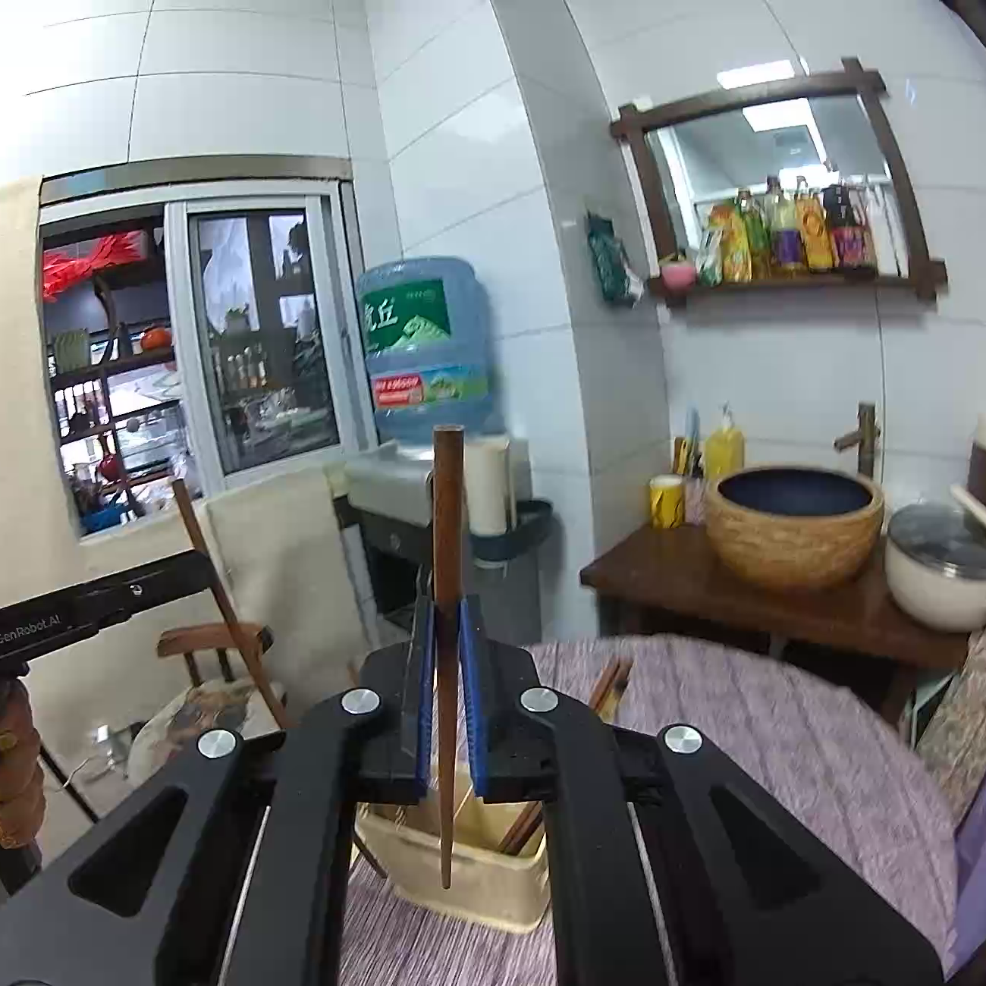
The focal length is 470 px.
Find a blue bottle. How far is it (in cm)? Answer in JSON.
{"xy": [425, 309], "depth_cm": 84.7}
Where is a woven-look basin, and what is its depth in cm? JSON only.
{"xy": [783, 525], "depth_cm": 58.4}
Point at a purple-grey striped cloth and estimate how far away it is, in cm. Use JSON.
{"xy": [799, 734], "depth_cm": 35.7}
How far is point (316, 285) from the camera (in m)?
1.035
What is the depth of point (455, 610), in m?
0.114
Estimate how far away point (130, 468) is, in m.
0.917
